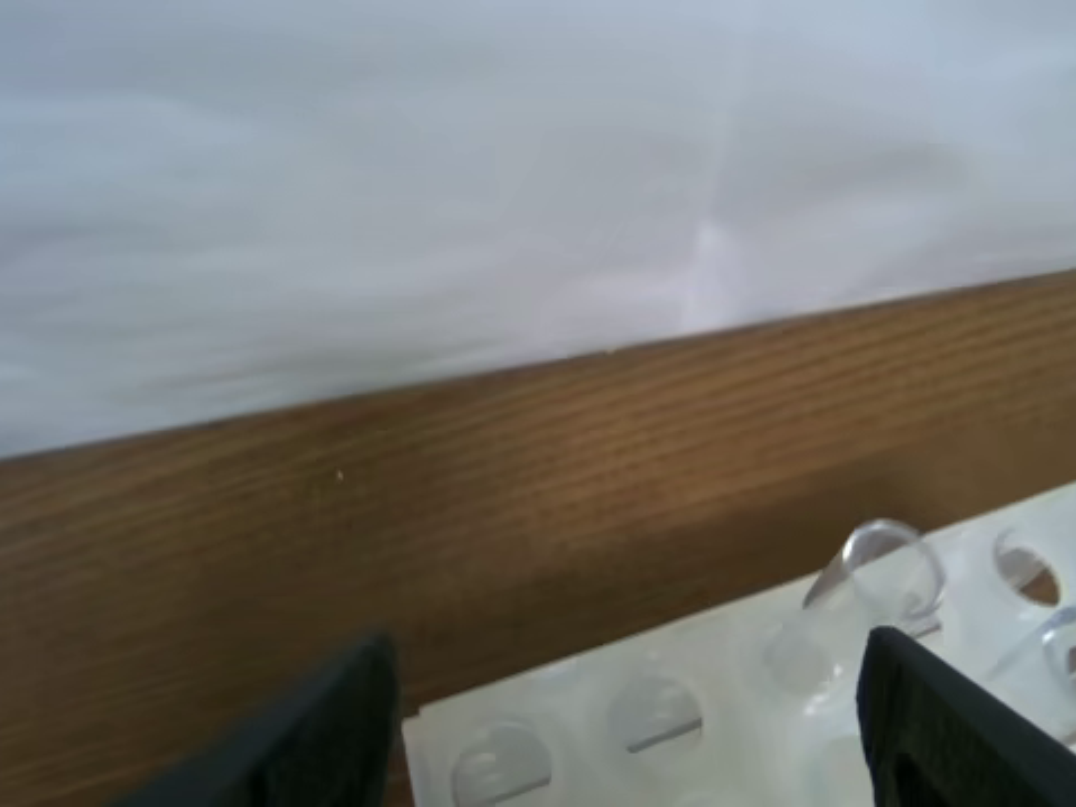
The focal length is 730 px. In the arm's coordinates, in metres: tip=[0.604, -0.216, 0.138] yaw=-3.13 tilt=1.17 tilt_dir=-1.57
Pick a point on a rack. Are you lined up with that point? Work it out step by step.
Rack: at (574, 718)
Spot straight below the gripper: (615, 760)
Offset right in the picture ~ -0.007 m
Offset up in the picture ~ 0.006 m
Picture right, in the arm's axes = (cos(yaw), sin(yaw)) = (cos(-3.13), sin(-3.13)) = (-1.000, -0.012)
Picture up, in the arm's axes = (-sin(yaw), cos(yaw)) = (0.012, -1.000)
Move = offset right * picture right + offset up * picture up = -0.007 * (-1.000, -0.012) + 0.006 * (0.012, -1.000) = (0.007, -0.006) m
Target = tip + move = (0.604, -0.216) + (0.007, -0.006) = (0.611, -0.222) m
Length of the move = sqrt(0.007**2 + (-0.006)**2) = 0.009 m
Lined up (within 0.02 m)? 0.009 < 0.02, so yes
